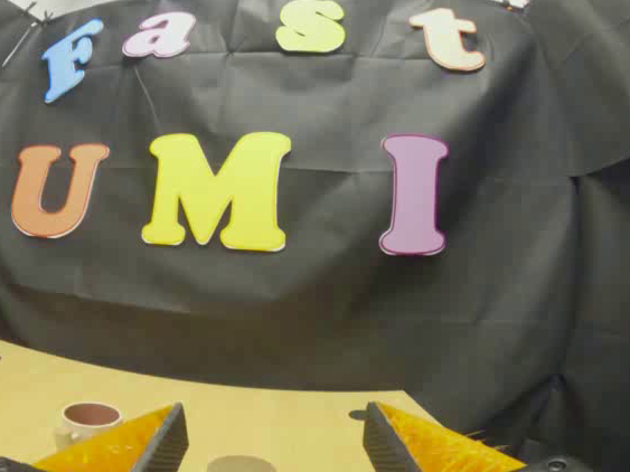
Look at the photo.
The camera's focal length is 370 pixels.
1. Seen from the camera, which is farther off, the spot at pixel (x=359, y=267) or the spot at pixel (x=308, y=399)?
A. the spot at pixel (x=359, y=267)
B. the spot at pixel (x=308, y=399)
A. the spot at pixel (x=359, y=267)
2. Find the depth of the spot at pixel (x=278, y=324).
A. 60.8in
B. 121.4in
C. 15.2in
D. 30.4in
D. 30.4in
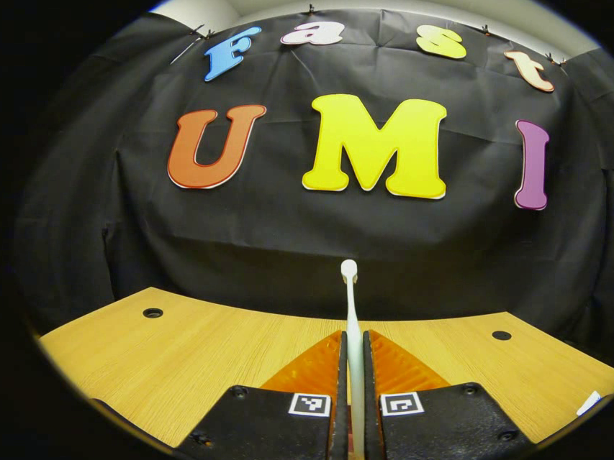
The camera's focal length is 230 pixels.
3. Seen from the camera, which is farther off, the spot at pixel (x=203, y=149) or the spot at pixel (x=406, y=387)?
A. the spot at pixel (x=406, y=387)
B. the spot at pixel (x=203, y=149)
B. the spot at pixel (x=203, y=149)
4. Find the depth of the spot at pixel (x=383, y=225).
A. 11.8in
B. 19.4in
B. 19.4in
